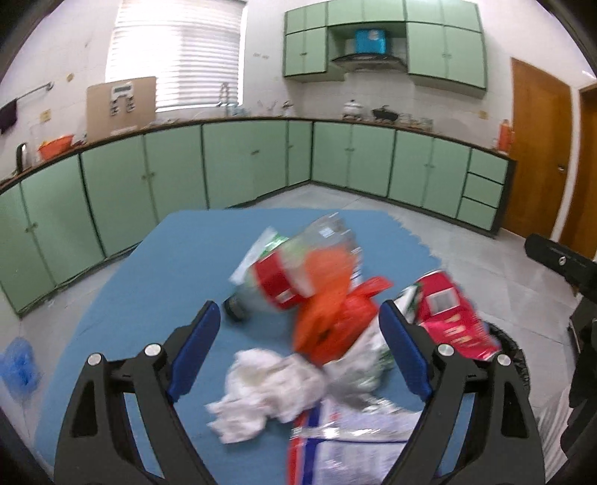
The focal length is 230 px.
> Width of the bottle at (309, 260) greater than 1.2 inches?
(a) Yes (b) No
a
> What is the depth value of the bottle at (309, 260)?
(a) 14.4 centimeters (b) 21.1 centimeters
b
